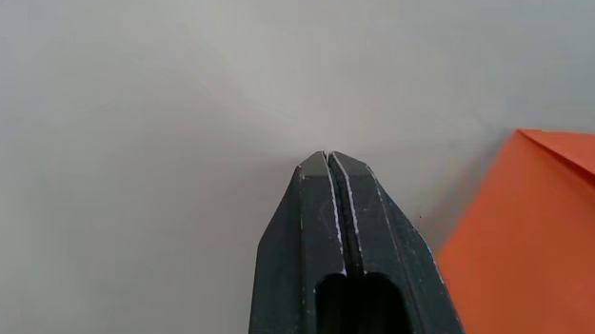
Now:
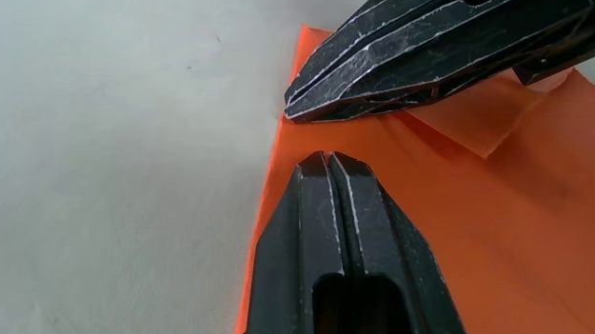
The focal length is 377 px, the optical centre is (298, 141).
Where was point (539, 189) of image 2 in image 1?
out of view
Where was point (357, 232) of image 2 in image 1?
on the gripper
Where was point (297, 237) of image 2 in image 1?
on the gripper
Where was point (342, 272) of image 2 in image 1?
on the gripper
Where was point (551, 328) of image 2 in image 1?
out of view
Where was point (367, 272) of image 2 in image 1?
on the gripper
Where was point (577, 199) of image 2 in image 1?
out of view
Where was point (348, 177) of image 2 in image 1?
on the gripper
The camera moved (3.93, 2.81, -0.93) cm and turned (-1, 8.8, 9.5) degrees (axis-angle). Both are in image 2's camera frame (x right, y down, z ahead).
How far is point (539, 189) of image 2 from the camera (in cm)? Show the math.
Same point in image 1: out of view, so can't triangulate
Estimated depth ≈ 11.5 cm
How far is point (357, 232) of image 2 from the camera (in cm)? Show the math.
Same point in image 1: it moves with the camera, so can't triangulate
Estimated depth ≈ 6.4 cm
